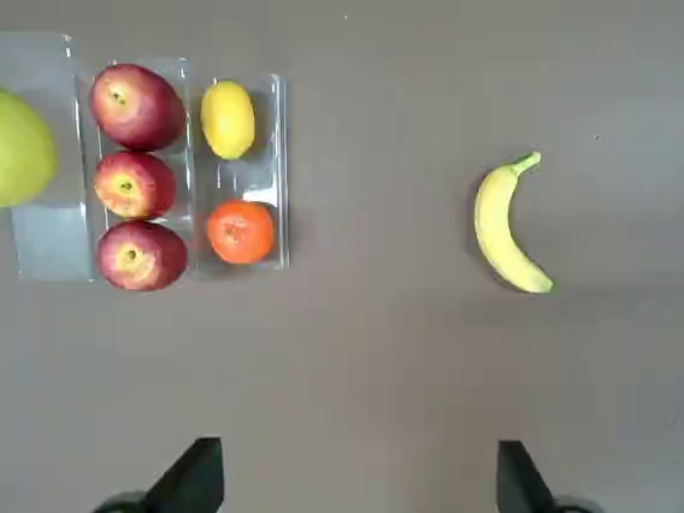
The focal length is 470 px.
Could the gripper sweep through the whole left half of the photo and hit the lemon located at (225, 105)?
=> Yes.
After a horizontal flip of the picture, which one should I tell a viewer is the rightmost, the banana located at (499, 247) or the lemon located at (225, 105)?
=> The lemon.
